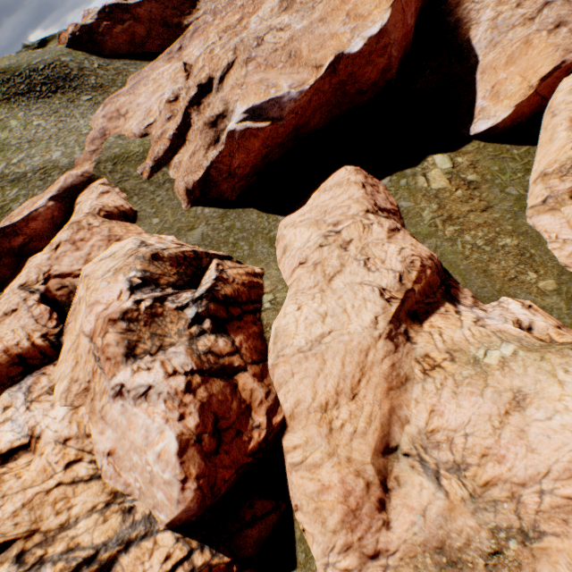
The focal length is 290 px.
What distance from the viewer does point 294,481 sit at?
13.3 metres

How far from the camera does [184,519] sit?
1188 cm

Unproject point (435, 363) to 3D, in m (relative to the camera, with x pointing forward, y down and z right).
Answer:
(14.20, 3.84, 7.43)

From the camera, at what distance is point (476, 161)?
24.6 m

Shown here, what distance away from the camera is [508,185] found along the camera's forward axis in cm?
2264

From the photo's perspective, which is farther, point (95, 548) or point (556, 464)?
point (95, 548)

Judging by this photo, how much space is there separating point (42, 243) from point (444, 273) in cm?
3326

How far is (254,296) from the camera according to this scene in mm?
18672

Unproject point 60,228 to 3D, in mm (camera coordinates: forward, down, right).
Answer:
(26625, -5367, -21009)

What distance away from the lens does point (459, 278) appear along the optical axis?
60.6ft

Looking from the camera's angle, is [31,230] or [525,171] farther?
[31,230]

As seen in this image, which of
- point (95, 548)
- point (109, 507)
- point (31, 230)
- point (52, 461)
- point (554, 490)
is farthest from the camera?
point (31, 230)

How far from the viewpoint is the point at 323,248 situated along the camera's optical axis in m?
18.4

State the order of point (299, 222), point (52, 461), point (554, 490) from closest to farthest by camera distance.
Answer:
1. point (554, 490)
2. point (52, 461)
3. point (299, 222)

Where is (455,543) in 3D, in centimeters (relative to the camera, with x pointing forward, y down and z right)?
(1091, 984, 646)

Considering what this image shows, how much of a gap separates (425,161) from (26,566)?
34.1 metres

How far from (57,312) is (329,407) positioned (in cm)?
1994

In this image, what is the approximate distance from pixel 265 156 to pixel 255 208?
203 inches

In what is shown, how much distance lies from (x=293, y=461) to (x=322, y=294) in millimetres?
8805

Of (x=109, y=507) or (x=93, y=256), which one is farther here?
(x=93, y=256)

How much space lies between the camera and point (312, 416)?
545 inches

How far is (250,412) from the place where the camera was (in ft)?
46.6

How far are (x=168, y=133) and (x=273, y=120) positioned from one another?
12.9 metres
